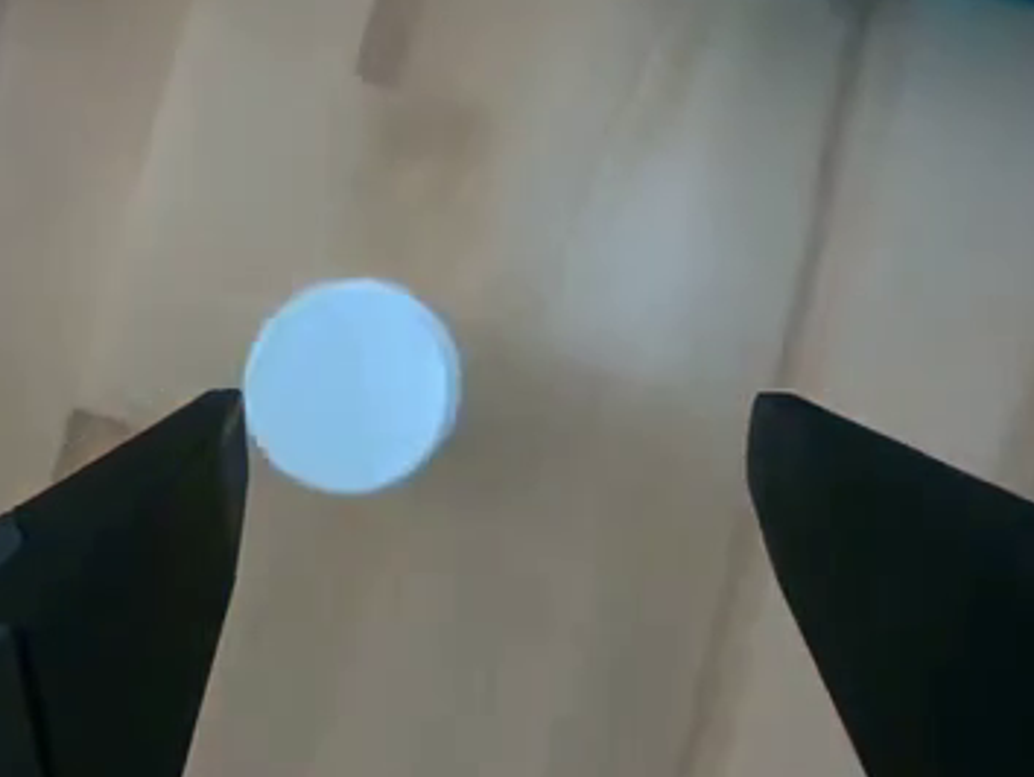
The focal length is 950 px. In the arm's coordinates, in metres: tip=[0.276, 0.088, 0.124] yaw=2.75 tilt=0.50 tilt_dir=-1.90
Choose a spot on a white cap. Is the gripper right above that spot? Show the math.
White cap: pixel (349, 389)
Where the gripper would land: (477, 422)
Error right in the image ~ -0.024 m
Error up in the image ~ 0.006 m
Image right, in the arm's axes = (cos(yaw), sin(yaw)) = (cos(2.75), sin(2.75)) = (-0.924, 0.382)
Image up, in the arm's axes = (-sin(yaw), cos(yaw)) = (-0.382, -0.924)
Move = error right * image right + error up * image up = -0.024 * (-0.924, 0.382) + 0.006 * (-0.382, -0.924) = (0.020, -0.015) m
Target = tip + move = (0.276, 0.088) + (0.020, -0.015) = (0.296, 0.073) m
Distance to move = sqrt(0.020**2 + (-0.015)**2) = 0.025 m
Lined up (within 0.02 m)? 0.025 >= 0.02, so no
